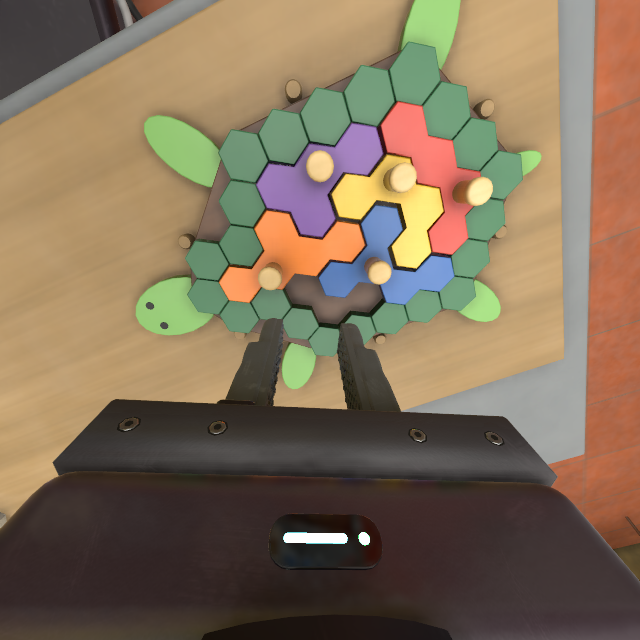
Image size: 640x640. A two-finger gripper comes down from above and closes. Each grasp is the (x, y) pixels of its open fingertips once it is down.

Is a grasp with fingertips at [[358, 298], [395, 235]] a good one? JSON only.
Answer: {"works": true}

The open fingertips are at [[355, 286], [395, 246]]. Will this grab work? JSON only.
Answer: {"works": true}

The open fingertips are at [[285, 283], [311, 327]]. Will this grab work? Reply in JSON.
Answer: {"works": false, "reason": "finger_hits_object"}

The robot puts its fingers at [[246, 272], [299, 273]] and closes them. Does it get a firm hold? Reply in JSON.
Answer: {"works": true}

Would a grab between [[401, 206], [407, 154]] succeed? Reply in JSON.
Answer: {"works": true}

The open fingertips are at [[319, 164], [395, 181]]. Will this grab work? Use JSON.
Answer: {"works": false, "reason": "finger_hits_object"}

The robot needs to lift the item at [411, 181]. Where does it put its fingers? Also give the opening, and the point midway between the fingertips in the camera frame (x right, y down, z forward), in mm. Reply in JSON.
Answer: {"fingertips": [[390, 144], [398, 212]], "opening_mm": 37, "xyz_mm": [45, -83, 162]}

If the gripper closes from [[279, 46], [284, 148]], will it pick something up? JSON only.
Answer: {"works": false, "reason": "misses"}

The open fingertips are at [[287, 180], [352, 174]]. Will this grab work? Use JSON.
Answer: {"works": true}

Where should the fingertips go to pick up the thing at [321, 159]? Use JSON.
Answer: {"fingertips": [[288, 159], [349, 179]]}

